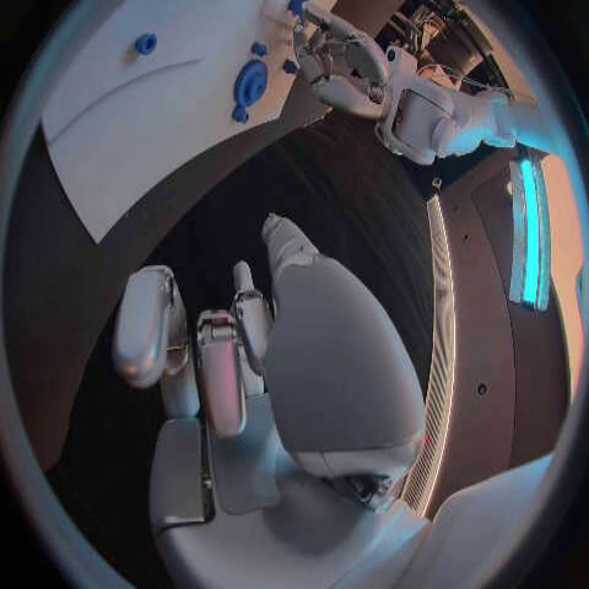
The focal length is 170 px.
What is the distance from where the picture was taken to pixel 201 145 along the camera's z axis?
178 millimetres

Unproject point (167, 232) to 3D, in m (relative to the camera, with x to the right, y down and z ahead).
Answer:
(-0.215, -0.086, 0.236)

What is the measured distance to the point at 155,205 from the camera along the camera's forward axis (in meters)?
0.172

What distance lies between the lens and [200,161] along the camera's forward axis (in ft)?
0.681

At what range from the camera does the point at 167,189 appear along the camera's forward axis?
0.179 m

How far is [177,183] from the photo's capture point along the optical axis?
0.191 m

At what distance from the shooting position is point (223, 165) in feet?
0.895

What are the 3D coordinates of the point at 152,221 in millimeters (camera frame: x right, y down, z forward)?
(-202, -85, 184)

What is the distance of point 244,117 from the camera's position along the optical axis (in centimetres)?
18.6

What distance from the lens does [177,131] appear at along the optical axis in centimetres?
12.7

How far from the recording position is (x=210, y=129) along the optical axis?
0.558ft
